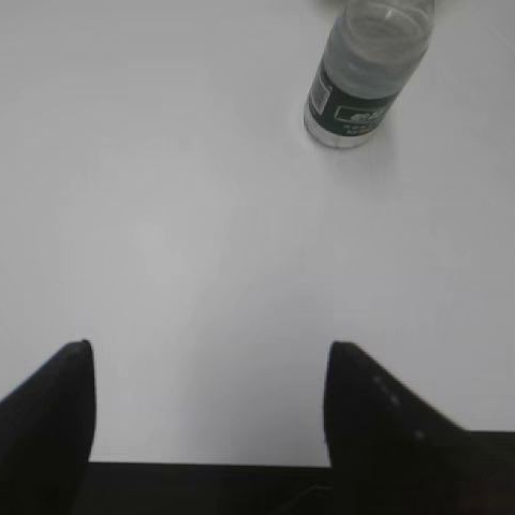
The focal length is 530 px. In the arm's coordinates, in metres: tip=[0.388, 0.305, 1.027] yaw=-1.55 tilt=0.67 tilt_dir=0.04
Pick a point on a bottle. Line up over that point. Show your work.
Bottle: at (379, 40)
Spot straight below the gripper: (205, 400)
Gap right in the image: about 0.096 m
Gap up in the image: about 0.197 m
Image right, in the arm's axes = (cos(yaw), sin(yaw)) = (cos(-1.55), sin(-1.55)) = (0.021, -1.000)
Image up, in the arm's axes = (-sin(yaw), cos(yaw)) = (1.000, 0.021)
Move = gap right * image right + gap up * image up = 0.096 * (0.021, -1.000) + 0.197 * (1.000, 0.021) = (0.199, -0.092) m
Target = tip + move = (0.388, 0.305) + (0.199, -0.092) = (0.587, 0.213) m
Length of the move = sqrt(0.199^2 + (-0.092)^2) = 0.219 m
Already lined up (within 0.02 m)? 0.219 >= 0.02, so no
